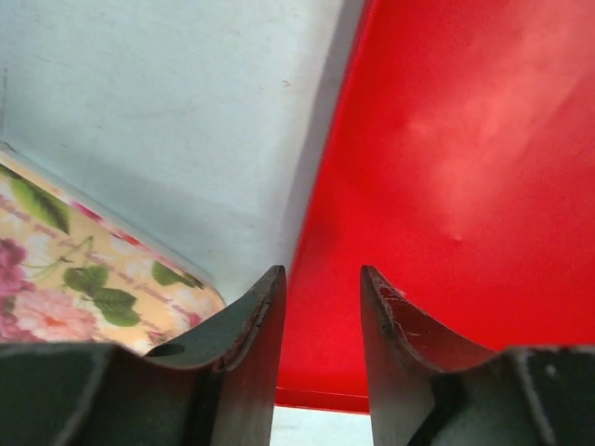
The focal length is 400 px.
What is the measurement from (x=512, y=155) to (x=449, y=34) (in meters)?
0.053

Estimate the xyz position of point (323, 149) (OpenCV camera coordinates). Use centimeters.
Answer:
(1.0, -2.7, 14.8)

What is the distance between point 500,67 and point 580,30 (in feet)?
0.091

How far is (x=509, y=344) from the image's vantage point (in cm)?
20.1

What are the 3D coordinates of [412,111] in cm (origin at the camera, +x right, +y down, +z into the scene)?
(4.1, -4.0, 14.0)

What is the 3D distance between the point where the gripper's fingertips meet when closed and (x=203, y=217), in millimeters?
52

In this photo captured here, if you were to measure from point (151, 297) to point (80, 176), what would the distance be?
59 millimetres

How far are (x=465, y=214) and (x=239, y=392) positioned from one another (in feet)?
0.405

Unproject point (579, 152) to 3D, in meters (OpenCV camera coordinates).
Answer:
(0.111, -0.028, 0.148)

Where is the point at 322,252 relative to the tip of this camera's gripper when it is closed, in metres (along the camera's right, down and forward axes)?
(0.002, -0.006, 0.021)

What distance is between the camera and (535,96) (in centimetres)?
13.7

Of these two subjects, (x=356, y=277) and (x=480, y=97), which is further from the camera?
(x=356, y=277)

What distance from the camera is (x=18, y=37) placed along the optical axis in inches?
5.04

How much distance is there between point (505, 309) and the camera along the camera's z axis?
0.620ft

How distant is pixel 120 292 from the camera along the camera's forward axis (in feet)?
0.583

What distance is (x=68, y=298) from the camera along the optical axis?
17.8 cm

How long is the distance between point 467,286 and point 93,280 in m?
0.165

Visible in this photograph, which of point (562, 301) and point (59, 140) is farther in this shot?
point (562, 301)

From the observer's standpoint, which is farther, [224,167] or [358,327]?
[358,327]

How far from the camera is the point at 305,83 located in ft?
0.447

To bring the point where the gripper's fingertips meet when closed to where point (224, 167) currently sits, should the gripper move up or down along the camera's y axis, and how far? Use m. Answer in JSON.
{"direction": "up", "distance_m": 0.039}

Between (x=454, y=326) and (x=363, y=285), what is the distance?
3.36 inches

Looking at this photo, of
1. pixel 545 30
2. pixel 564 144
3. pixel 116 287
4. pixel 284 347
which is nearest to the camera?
pixel 545 30

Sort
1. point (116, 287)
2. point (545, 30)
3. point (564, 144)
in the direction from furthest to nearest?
1. point (116, 287)
2. point (564, 144)
3. point (545, 30)

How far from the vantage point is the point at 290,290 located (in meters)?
0.179

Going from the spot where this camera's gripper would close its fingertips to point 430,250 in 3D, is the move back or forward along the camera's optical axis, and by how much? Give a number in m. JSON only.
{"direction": "forward", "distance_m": 0.022}

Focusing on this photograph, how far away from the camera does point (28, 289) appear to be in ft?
0.575
